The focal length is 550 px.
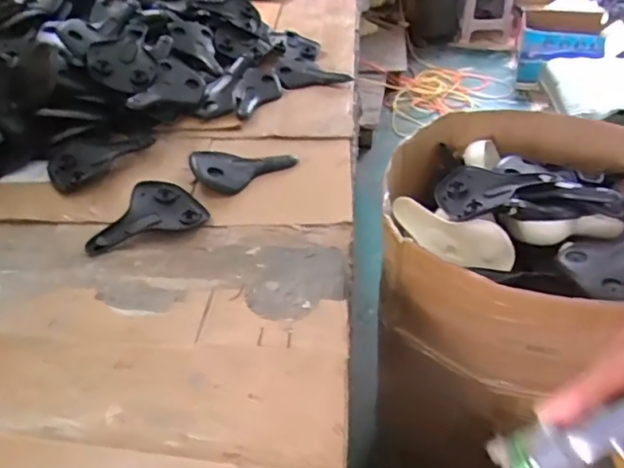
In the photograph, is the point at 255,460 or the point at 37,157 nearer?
the point at 255,460

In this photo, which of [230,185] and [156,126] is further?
[156,126]

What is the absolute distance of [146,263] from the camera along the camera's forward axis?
106.8 centimetres

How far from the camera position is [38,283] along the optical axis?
1014mm

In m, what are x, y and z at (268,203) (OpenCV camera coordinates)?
(-0.098, -0.069, 1.254)

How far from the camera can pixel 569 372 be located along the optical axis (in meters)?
0.957

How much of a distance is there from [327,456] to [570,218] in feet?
2.464

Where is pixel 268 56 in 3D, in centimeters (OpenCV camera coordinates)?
(-14.9, -61.0, 190.8)

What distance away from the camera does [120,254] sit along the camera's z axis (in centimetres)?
109.5

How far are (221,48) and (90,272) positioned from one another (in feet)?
3.354

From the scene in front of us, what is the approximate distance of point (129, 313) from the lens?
928mm

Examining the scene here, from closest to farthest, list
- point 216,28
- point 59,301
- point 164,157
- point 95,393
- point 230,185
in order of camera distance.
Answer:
point 95,393 → point 59,301 → point 230,185 → point 164,157 → point 216,28

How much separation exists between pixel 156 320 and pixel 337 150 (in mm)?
731

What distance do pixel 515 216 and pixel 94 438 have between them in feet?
3.007

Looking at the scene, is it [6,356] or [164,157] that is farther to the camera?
[164,157]

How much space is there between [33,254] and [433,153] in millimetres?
961

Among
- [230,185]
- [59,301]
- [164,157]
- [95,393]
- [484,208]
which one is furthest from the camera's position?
[164,157]

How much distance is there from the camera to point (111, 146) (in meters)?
1.398

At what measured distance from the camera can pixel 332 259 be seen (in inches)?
41.97

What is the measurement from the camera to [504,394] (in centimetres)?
104.6

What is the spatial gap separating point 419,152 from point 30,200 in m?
0.932

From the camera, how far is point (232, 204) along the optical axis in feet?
4.089

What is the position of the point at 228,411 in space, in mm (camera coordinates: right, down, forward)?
(-117, 248, 772)
